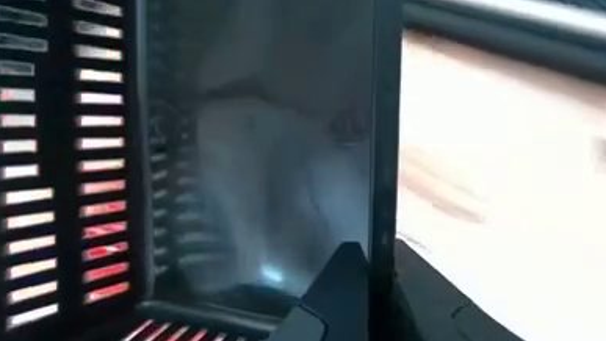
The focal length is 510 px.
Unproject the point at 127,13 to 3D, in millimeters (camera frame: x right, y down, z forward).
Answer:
(-57, -51, 166)

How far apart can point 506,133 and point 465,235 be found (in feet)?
0.218

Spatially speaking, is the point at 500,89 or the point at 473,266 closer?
the point at 473,266

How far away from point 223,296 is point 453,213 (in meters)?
0.168

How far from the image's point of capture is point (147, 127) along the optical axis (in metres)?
0.167

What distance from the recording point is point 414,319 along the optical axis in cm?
7.0

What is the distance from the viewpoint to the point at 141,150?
166 millimetres

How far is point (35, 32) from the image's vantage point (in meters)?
0.142

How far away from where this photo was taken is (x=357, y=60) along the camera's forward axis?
0.143 metres

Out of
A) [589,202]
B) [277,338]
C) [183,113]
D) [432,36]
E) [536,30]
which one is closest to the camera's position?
[277,338]

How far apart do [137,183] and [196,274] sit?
0.116ft

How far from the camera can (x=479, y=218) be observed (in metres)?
0.280

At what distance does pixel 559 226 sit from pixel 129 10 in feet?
0.747

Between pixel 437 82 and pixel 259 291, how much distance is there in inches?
8.75

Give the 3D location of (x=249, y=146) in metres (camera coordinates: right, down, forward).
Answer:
(-0.016, -0.007, 0.158)

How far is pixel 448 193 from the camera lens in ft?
0.965

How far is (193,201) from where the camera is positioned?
6.50 inches

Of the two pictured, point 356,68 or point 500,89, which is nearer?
point 356,68

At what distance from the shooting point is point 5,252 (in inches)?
5.33

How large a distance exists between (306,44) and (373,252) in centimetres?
7.9

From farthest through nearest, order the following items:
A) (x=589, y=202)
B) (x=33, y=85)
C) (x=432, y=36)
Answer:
(x=432, y=36)
(x=589, y=202)
(x=33, y=85)

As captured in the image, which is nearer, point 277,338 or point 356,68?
point 277,338

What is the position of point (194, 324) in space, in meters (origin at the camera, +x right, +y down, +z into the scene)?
(-0.033, 0.048, 0.156)
